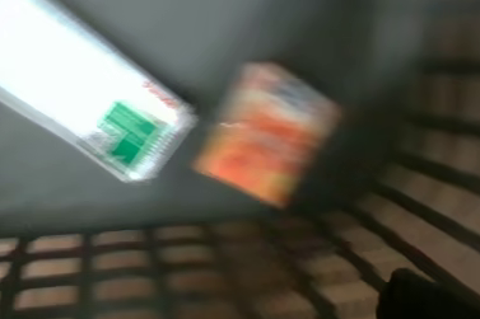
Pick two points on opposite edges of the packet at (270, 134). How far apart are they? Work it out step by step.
Actual size ≈ 7.3 cm
Endpoints: (241, 190), (298, 80)
Size in pixels = √((298 − 241)² + (190 − 80)²) = 124 px
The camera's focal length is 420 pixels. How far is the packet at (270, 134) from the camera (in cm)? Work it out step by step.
Distance = focal length × actual size ÷ size in pixels = 420 × 7.3 ÷ 124 = 24.7 cm
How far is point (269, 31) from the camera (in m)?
0.253
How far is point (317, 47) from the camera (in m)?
0.261
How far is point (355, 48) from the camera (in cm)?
26.6
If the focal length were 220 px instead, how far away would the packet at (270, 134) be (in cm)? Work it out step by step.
Distance = focal length × actual size ÷ size in pixels = 220 × 7.3 ÷ 124 = 13.0 cm
